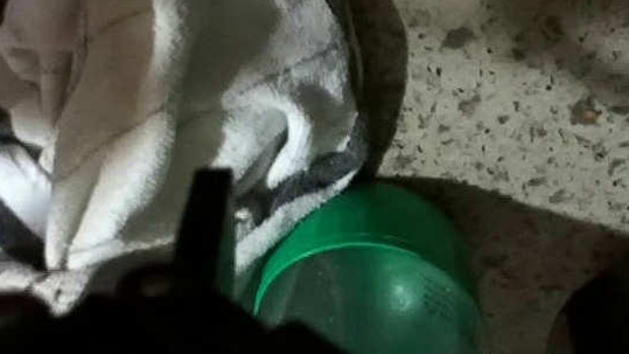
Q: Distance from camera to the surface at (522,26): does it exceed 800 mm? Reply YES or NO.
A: NO.
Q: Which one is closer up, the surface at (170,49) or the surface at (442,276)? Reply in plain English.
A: In this photo, of the surface at (170,49) and the surface at (442,276), the one closer to the camera is the surface at (170,49).
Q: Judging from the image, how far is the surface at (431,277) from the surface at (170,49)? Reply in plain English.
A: The actual distance between the surface at (431,277) and the surface at (170,49) is close to 123 mm.
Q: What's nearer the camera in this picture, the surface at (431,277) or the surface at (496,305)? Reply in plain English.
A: In this photo, of the surface at (431,277) and the surface at (496,305), the one closer to the camera is the surface at (431,277).
